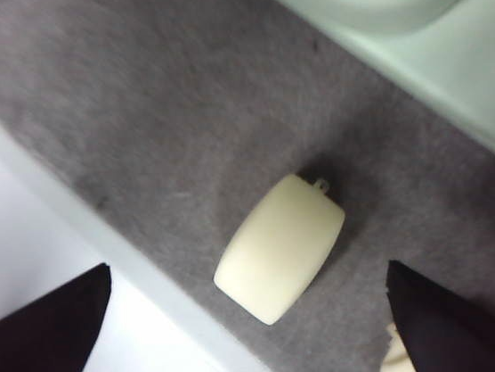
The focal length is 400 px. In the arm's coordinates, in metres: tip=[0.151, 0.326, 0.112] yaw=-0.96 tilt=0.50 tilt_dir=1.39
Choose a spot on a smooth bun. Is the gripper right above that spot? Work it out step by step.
Smooth bun: at (280, 247)
Going straight down, the gripper lands at: (284, 251)
Error right in the picture ≈ -0.002 m
Error up in the picture ≈ 0.001 m
Picture right, in the arm's axes = (cos(yaw), sin(yaw)) = (cos(-0.96), sin(-0.96)) = (0.574, -0.819)
Picture up, in the arm's axes = (-sin(yaw), cos(yaw)) = (0.819, 0.574)
Move = error right · picture right + error up · picture up = -0.002 · (0.574, -0.819) + 0.001 · (0.819, 0.574) = (0.000, 0.002) m
New position = tip + move = (0.151, 0.326) + (0.000, 0.002) = (0.151, 0.328) m
Length of the move = √(0.000² + 0.002²) = 0.002 m
Lined up (within 0.02 m)? 0.002 < 0.02, so yes
